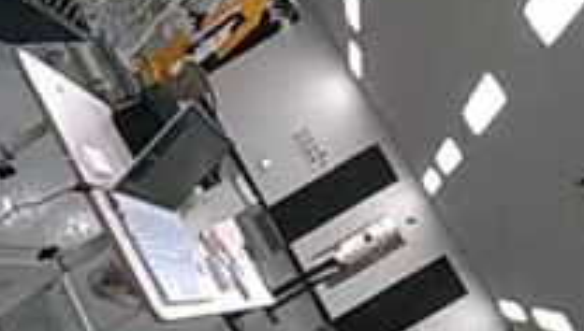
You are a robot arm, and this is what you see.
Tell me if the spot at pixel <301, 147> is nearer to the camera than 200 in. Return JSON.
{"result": false}
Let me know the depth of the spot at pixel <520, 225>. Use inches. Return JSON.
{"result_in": 240.8}
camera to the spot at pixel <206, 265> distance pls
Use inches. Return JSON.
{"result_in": 60.6}
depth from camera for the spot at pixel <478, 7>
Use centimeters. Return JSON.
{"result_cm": 440.9}
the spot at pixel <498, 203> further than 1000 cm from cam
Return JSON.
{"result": false}
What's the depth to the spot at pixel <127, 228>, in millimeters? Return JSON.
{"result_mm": 1123}
